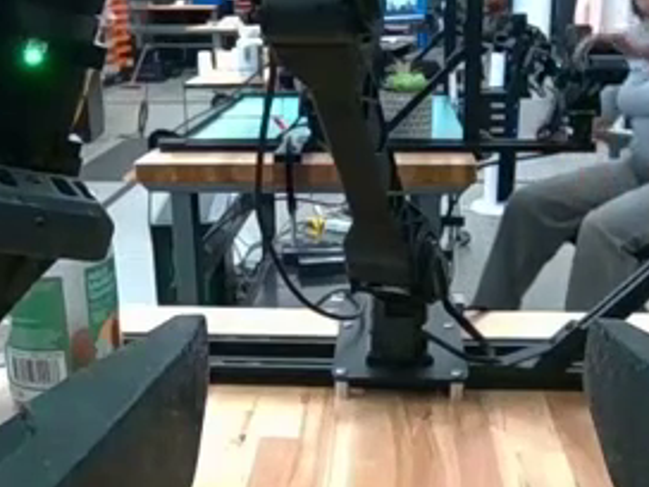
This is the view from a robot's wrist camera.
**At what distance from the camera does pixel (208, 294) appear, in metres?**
2.089 m

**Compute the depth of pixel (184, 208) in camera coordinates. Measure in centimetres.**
188.1 cm

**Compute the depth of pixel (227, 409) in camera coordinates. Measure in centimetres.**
71.9 cm

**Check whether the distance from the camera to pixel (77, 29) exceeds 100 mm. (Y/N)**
Y

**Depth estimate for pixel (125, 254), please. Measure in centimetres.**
362.3 cm

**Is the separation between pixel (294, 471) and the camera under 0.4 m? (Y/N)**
N

